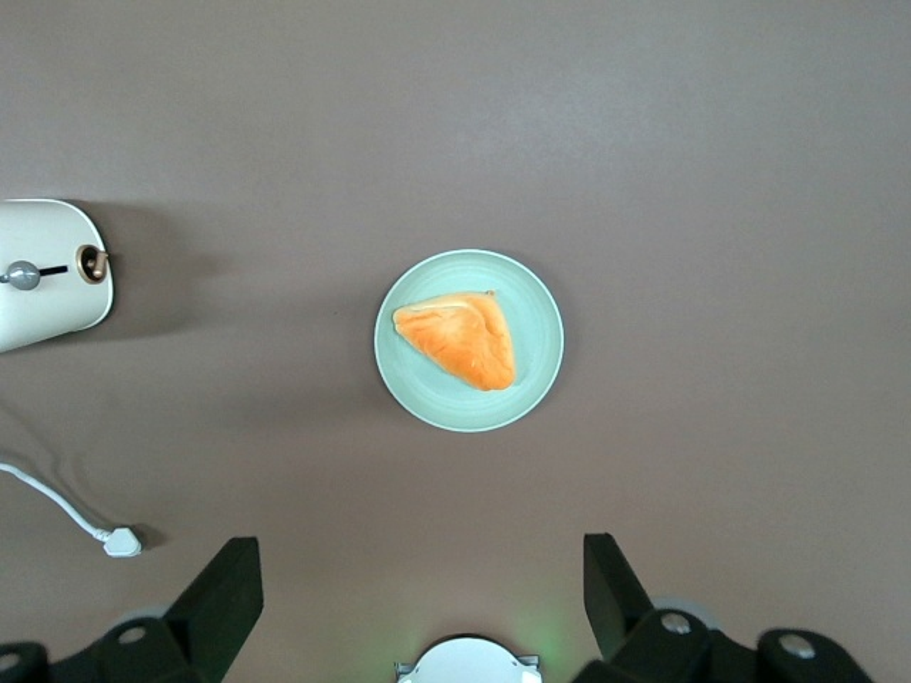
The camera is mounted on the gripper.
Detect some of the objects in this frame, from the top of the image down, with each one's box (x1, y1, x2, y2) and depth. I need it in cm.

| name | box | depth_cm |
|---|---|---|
| light green plate | [374, 249, 564, 433] | 60.4 |
| golden bread pastry | [393, 292, 515, 391] | 55.4 |
| white power plug | [0, 462, 142, 558] | 63.7 |

